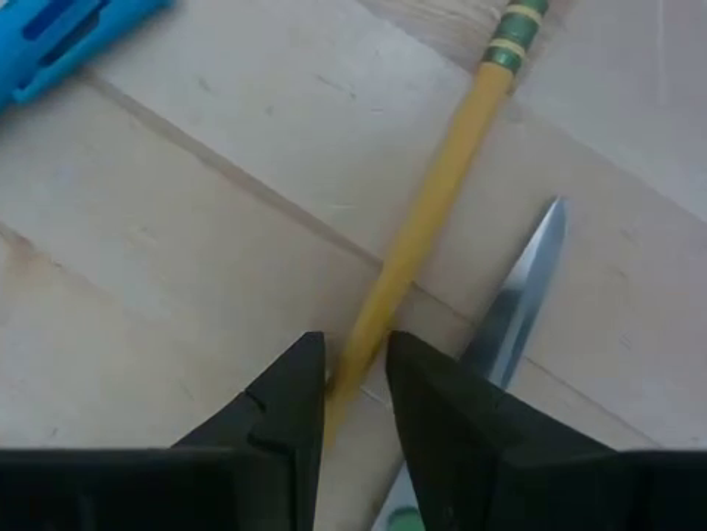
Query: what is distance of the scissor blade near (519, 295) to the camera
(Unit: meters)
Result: 0.108m
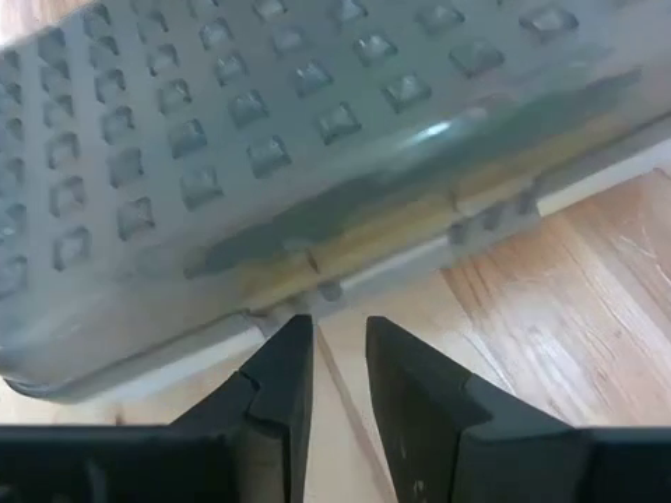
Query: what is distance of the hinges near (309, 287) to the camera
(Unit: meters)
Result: 0.112m
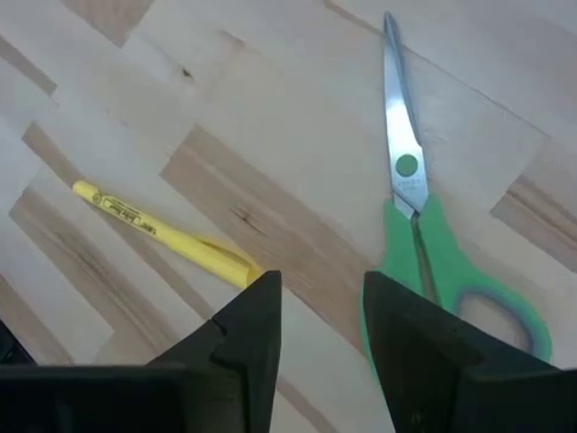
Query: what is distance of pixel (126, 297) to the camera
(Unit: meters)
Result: 0.228m
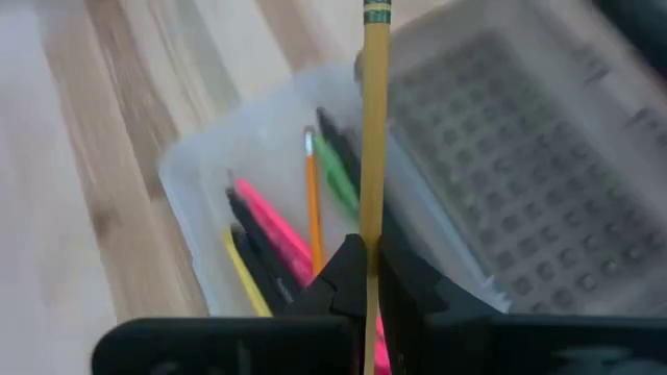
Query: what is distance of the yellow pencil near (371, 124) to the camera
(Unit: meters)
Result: 0.097m
